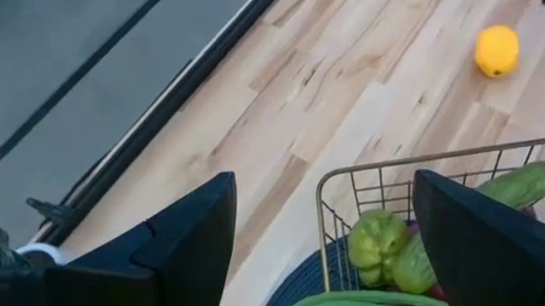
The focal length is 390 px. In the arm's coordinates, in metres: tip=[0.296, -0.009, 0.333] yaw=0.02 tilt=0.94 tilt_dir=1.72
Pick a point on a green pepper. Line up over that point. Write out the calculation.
Green pepper: pixel (376, 242)
Spot straight below the gripper: (353, 302)
Offset right in the image ≈ 0.023 m
Offset up in the image ≈ 0.052 m
Image right, in the arm's axes = (cos(yaw), sin(yaw)) = (cos(0.02), sin(0.02)) = (1.000, 0.020)
Image up, in the arm's axes = (-sin(yaw), cos(yaw)) = (-0.020, 1.000)
Move = offset right · image right + offset up · image up = 0.023 · (1.000, 0.020) + 0.052 · (-0.020, 1.000) = (0.022, 0.052) m
New position = tip + move = (0.296, -0.009) + (0.022, 0.052) = (0.318, 0.043) m
Length of the move = √(0.022² + 0.052²) = 0.056 m
Lined up before moving (within 0.02 m)? 0.056 ≥ 0.02, so no
